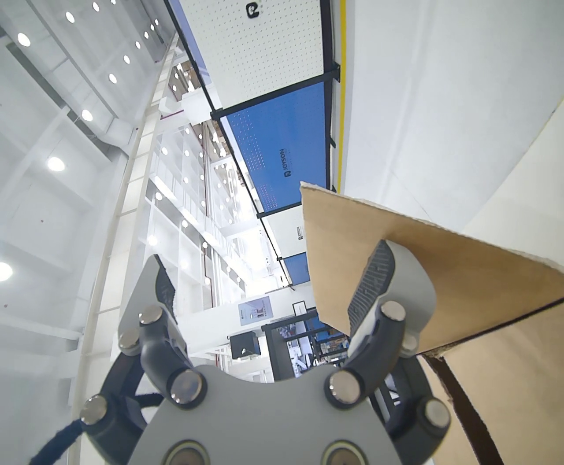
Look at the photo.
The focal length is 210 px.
Need depth of the surface at (484,372) from the camera.
~11.4 cm.
Need depth of the surface at (370,272) from the camera.
~9.4 cm.
Need depth of the surface at (134,323) from the camera.
~8.3 cm.
Need depth of the surface at (339,446) from the camera.
~4.7 cm.
Need depth of the surface at (395,307) from the camera.
~7.1 cm.
Need depth of the surface at (155,300) from the camera.
~8.8 cm.
